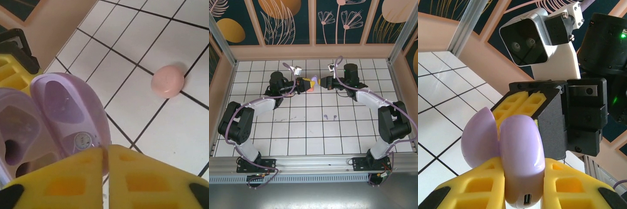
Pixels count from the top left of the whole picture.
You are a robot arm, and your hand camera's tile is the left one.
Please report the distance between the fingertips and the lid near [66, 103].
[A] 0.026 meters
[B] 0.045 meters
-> A
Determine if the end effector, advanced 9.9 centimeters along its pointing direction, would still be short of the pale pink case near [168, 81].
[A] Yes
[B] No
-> A
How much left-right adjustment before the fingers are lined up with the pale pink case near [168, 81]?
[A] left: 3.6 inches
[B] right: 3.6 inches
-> B
